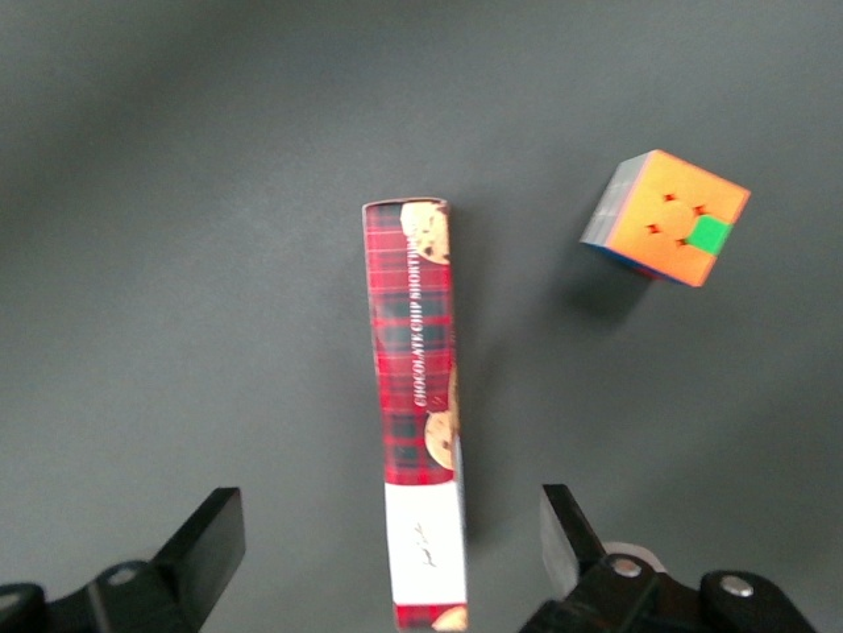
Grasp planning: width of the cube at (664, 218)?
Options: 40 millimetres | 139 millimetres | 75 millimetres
75 millimetres
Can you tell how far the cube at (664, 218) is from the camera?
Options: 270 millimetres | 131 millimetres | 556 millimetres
270 millimetres
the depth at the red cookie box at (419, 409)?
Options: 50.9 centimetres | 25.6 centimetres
25.6 centimetres
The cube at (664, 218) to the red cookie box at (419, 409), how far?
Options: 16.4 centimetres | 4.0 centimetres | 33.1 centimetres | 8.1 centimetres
16.4 centimetres
